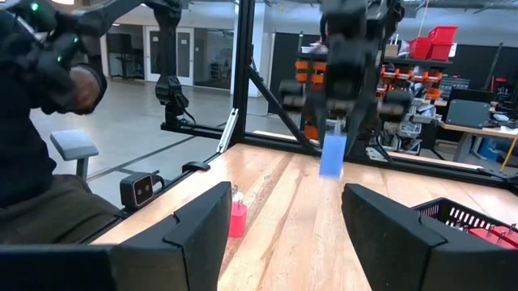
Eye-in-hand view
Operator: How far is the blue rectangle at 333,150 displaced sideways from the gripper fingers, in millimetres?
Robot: right: 83
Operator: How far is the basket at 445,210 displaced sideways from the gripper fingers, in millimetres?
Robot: right: 285
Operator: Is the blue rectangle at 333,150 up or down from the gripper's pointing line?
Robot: down
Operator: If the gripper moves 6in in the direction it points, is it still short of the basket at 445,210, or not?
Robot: Yes.
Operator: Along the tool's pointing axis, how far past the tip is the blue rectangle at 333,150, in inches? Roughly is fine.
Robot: 8
